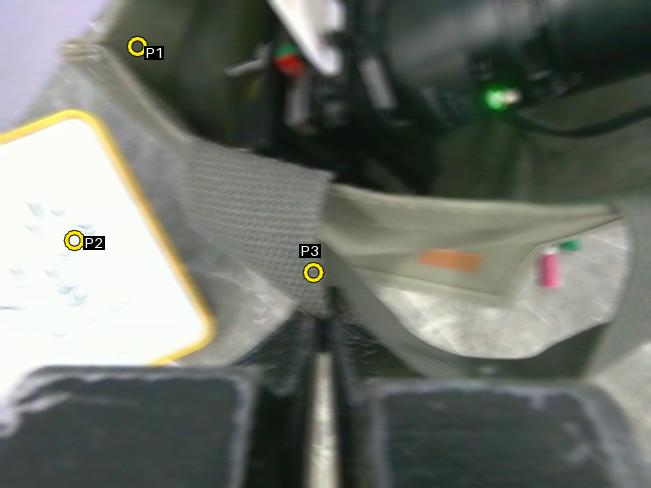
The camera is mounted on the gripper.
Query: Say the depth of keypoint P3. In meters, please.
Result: Approximately 0.109 m.
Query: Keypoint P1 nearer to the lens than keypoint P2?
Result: Yes.
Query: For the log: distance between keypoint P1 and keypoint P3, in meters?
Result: Approximately 0.104 m.
